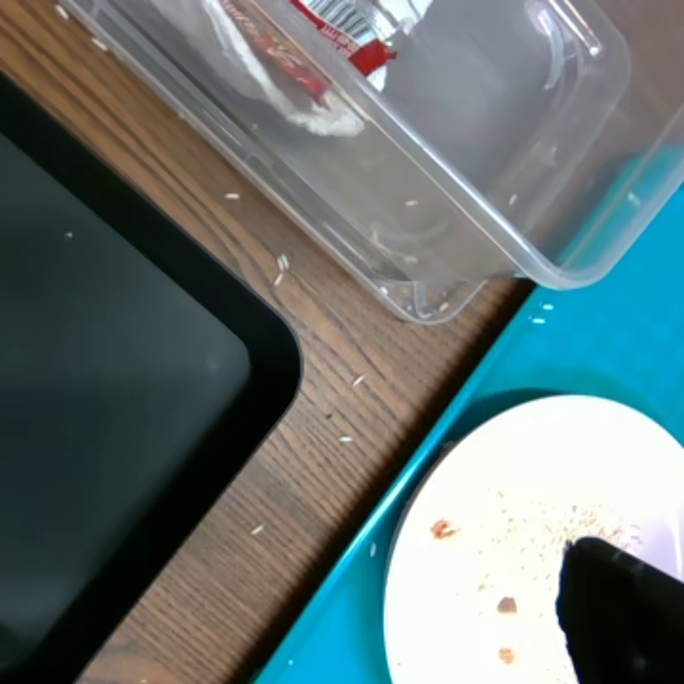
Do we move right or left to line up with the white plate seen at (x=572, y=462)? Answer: right
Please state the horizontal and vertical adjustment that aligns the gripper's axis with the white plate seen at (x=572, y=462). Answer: 149 millimetres to the right, then 111 millimetres down
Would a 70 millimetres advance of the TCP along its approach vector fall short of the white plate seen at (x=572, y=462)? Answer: yes
